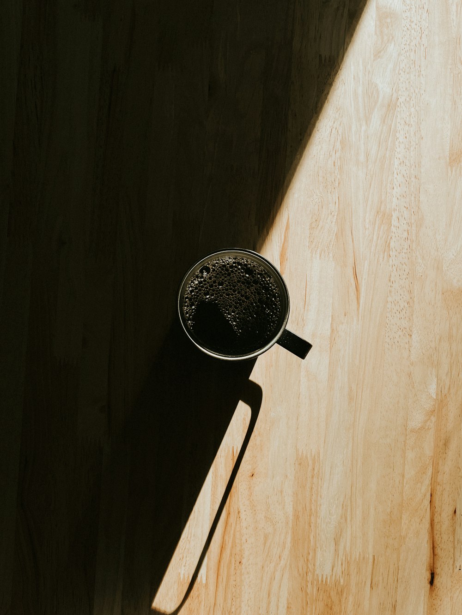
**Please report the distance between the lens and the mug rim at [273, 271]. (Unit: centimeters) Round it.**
around 53 cm

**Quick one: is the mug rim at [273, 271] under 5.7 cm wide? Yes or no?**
no

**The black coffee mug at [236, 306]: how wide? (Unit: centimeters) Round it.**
around 8 cm

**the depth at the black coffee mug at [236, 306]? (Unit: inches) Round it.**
around 21 in

